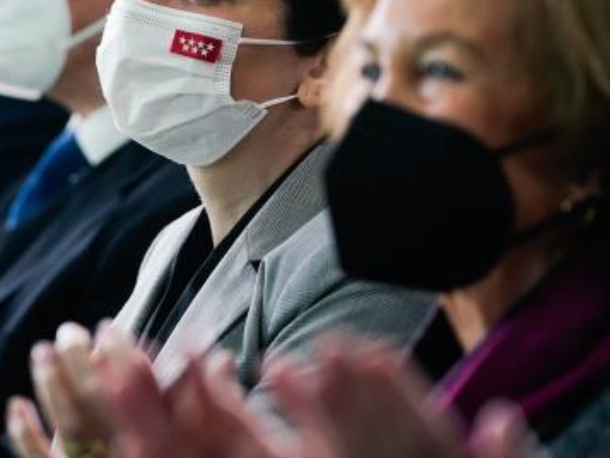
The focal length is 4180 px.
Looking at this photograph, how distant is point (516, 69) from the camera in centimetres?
286

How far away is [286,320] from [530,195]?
617mm

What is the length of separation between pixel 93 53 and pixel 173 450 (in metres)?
2.47

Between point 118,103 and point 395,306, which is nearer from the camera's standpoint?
point 395,306

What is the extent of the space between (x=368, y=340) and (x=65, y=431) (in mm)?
567

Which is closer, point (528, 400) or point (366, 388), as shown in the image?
point (366, 388)

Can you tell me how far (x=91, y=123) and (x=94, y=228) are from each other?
281 mm

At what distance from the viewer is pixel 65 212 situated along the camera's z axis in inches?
183

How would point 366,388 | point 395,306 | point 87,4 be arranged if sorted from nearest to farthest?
point 366,388
point 395,306
point 87,4

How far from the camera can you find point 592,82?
284 centimetres

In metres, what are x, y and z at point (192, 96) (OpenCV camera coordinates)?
(-0.11, -0.12, 3.91)

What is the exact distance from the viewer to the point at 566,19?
282 centimetres

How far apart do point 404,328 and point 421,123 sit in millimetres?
495

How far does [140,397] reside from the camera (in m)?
2.44

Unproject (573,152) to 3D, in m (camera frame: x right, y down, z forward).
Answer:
(0.18, -0.05, 2.88)

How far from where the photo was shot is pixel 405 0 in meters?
2.92

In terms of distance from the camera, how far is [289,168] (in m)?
3.96

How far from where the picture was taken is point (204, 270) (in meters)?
3.88

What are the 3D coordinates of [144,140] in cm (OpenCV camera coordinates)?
(-15, -8, 401)

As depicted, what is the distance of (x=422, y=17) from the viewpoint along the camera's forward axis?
2894 millimetres

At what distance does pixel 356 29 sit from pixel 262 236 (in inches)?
26.3

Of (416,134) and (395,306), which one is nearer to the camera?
(416,134)

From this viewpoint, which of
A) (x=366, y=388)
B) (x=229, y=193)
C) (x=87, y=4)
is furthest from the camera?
(x=87, y=4)
